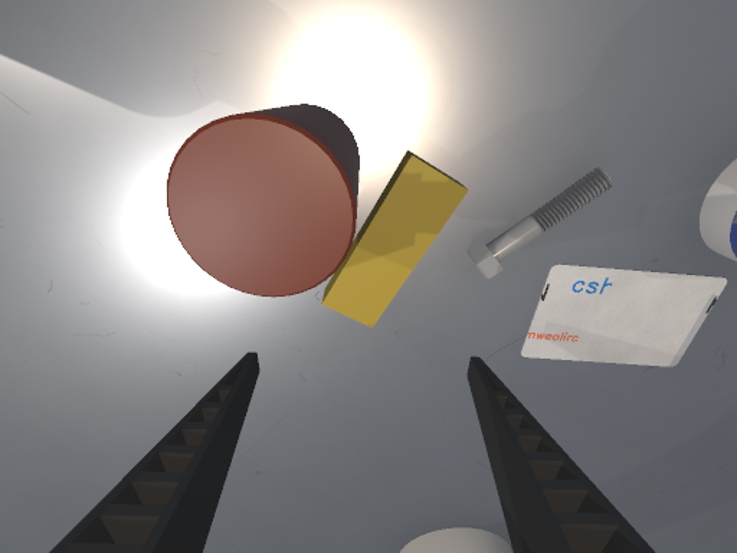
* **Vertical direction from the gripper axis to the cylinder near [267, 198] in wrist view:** up
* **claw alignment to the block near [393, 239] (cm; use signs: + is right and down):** [1.1, -2.4]
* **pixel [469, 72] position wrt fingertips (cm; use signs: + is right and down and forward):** [3.8, -8.3, 6.1]
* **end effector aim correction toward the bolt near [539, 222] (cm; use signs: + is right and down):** [7.0, -3.1]
